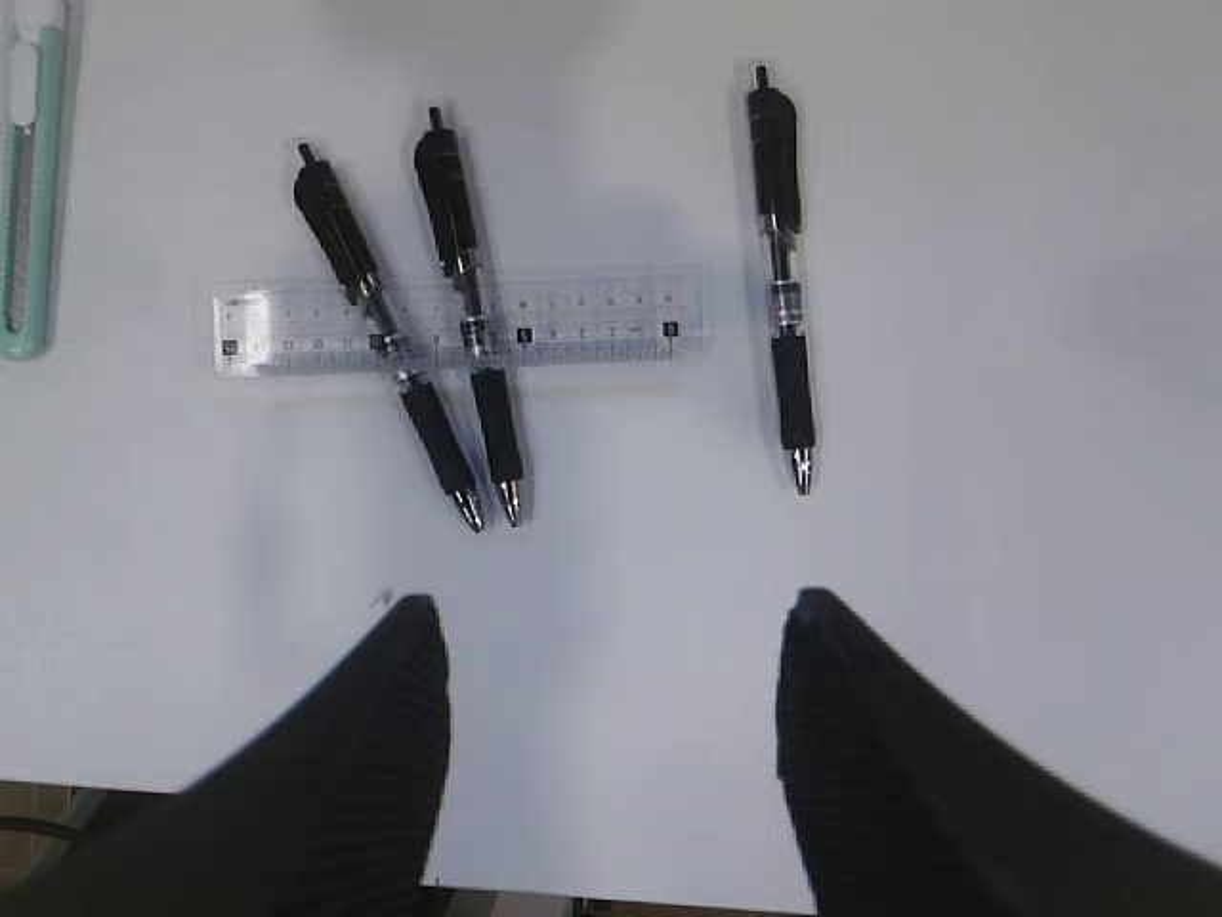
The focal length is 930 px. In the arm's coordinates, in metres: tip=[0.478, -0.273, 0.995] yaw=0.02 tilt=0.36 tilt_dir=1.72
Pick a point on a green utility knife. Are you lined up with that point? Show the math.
Green utility knife: at (35, 56)
Where the gripper would land: (623, 454)
Gap right in the image ≈ -0.202 m
Gap up in the image ≈ 0.139 m
Image right, in the arm's axes = (cos(yaw), sin(yaw)) = (cos(0.02), sin(0.02)) = (1.000, 0.020)
Image up, in the arm's axes = (-sin(yaw), cos(yaw)) = (-0.020, 1.000)
Move = gap right × image right + gap up × image up = -0.202 × (1.000, 0.020) + 0.139 × (-0.020, 1.000) = (-0.205, 0.135) m
Target = tip + move = (0.478, -0.273) + (-0.205, 0.135) = (0.273, -0.138) m
Distance to move = √((-0.205)² + 0.135²) = 0.245 m
Lined up (within 0.02 m)? 0.245 ≥ 0.02, so no
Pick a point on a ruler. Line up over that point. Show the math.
Ruler: at (273, 329)
Where the gripper would land: (623, 454)
Gap right in the image ≈ -0.120 m
Gap up in the image ≈ 0.044 m
Image right, in the arm's axes = (cos(yaw), sin(yaw)) = (cos(0.02), sin(0.02)) = (1.000, 0.020)
Image up, in the arm's axes = (-sin(yaw), cos(yaw)) = (-0.020, 1.000)
Move = gap right × image right + gap up × image up = -0.120 × (1.000, 0.020) + 0.044 × (-0.020, 1.000) = (-0.121, 0.042) m
Target = tip + move = (0.478, -0.273) + (-0.121, 0.042) = (0.357, -0.231) m
Distance to move = √((-0.121)² + 0.042²) = 0.128 m
Lined up before the move (within 0.02 m)? 0.128 ≥ 0.02, so no
